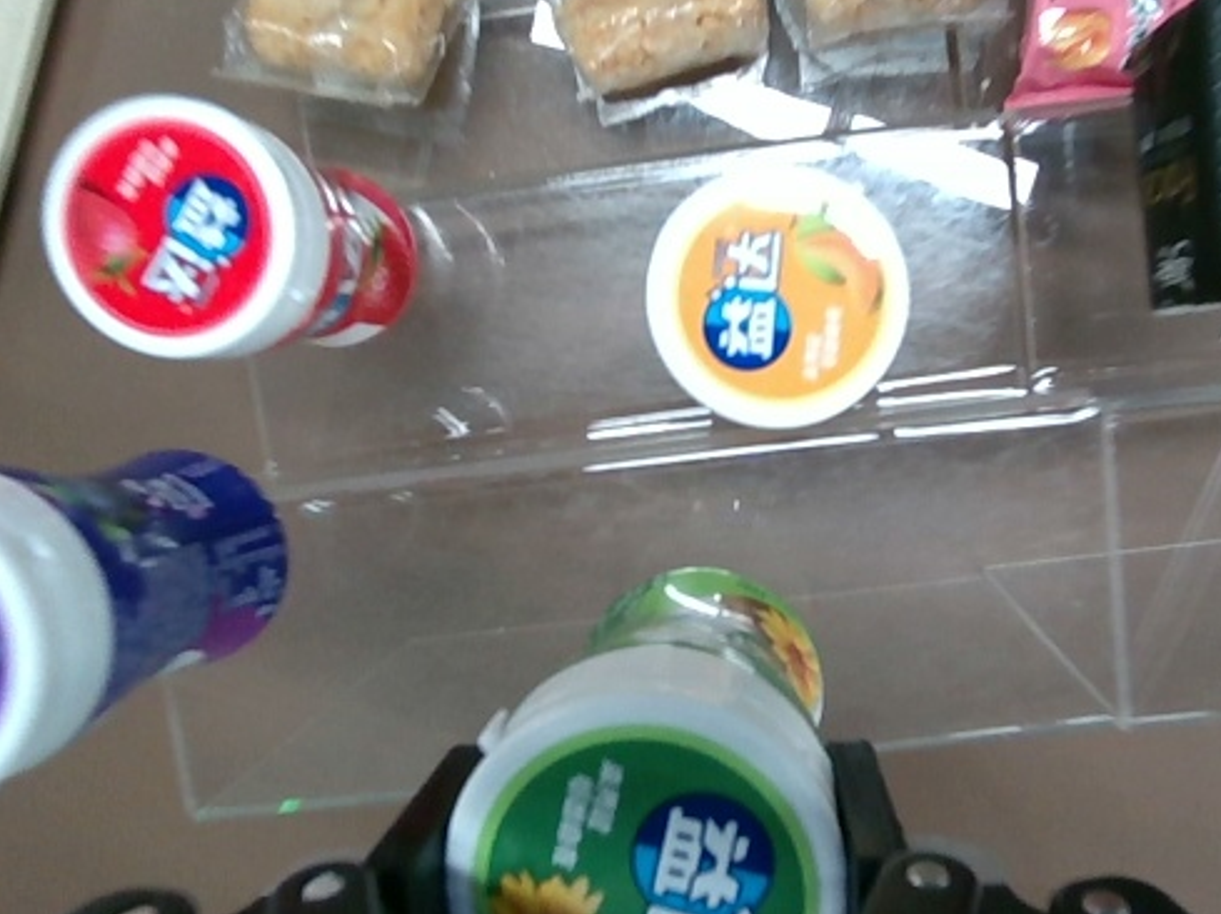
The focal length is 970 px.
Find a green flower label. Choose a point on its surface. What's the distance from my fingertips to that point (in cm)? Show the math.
Where the fingertips would meet: at (667, 779), depth: about 15.5 cm
Green flower label: at (647, 895), depth: about 12.4 cm
Ahead = object depth - fingertip depth = 12.4 - 15.5 = -3.1 cm
Right of the fingertips: about -0.1 cm
Down from the fingertips: about 0.4 cm
Distance = sqrt(ahead^2 + right^2 + down^2) = sqrt((-3.1)^2 + (-0.1)^2 + 0.4^2) = 3.1 cm
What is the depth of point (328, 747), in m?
0.390
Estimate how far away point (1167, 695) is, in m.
0.371
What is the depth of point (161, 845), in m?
0.397
